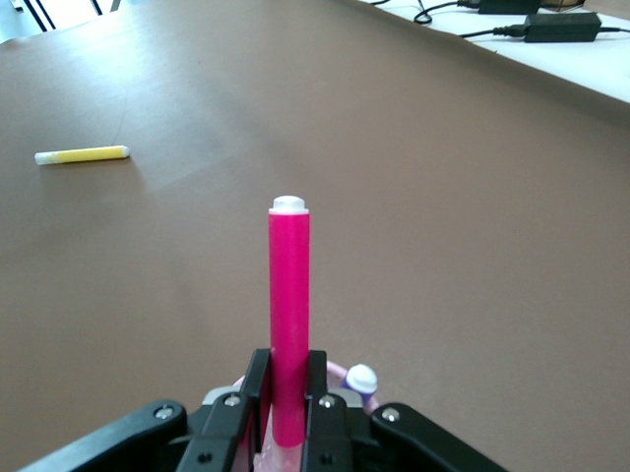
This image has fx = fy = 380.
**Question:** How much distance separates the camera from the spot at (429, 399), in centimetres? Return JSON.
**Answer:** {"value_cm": 27.5}

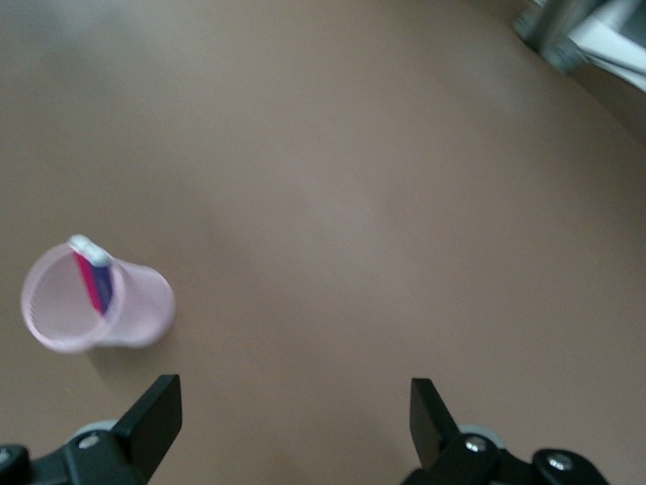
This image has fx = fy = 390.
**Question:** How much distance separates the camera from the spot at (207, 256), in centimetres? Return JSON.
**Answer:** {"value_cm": 42.6}

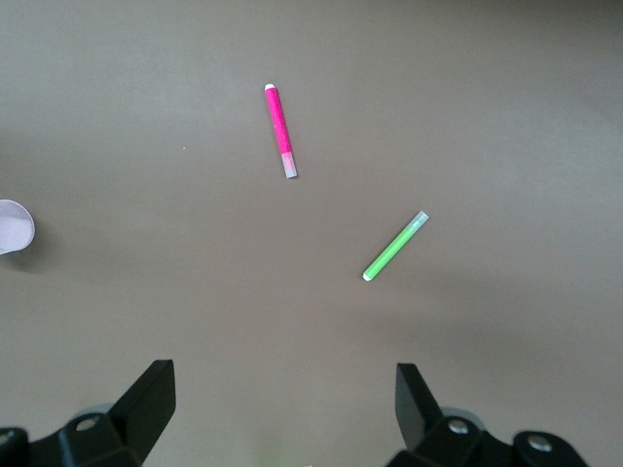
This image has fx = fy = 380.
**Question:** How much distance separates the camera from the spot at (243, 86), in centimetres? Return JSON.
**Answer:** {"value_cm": 53.5}

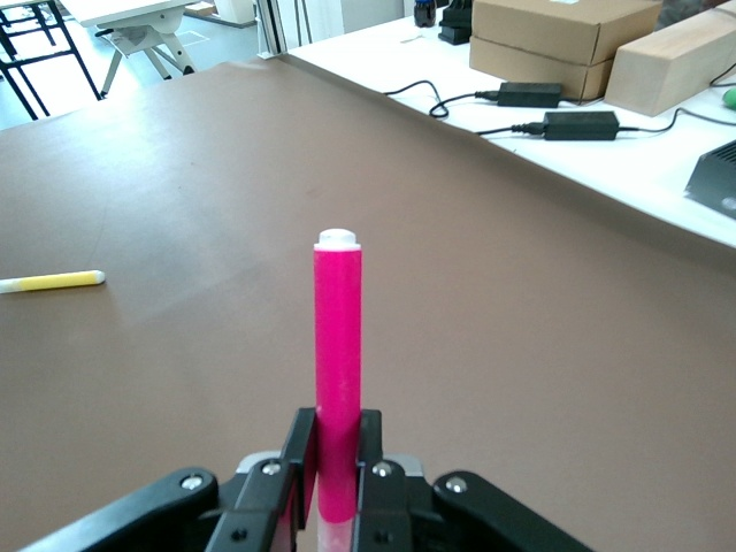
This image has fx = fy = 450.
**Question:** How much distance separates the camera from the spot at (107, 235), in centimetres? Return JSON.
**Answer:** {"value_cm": 60.5}

